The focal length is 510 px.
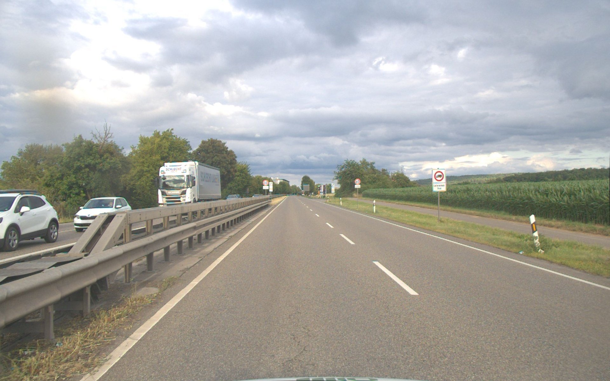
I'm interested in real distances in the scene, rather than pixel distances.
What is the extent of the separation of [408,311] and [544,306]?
6.49 ft

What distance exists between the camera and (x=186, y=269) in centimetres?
993

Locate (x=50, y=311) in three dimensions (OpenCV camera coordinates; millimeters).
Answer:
(-2584, 1177, 5098)

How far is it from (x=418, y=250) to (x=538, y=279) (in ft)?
15.3

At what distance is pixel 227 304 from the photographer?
6987 mm

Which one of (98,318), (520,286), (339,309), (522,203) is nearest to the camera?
(98,318)

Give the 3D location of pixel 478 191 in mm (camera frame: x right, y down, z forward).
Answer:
(13405, 315, 40714)

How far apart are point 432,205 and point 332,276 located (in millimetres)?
43614

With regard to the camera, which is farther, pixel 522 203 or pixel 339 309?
pixel 522 203

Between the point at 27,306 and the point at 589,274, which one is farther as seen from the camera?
the point at 589,274

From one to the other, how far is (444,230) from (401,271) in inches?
463

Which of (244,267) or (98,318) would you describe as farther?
(244,267)

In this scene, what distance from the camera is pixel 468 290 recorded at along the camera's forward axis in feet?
26.8

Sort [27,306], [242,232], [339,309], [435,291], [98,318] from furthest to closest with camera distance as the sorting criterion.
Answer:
[242,232] → [435,291] → [339,309] → [98,318] → [27,306]

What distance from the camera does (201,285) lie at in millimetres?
8292

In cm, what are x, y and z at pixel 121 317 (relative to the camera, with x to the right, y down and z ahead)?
(-221, 146, 603)

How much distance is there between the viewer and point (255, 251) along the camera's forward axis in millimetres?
13232

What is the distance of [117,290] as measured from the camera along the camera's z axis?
7.83 m

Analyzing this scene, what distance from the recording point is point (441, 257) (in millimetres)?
12568

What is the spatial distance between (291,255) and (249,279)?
11.9 ft

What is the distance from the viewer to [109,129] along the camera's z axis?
46.1 meters

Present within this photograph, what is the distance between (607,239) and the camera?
20582mm

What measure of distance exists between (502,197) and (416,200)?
2494 cm
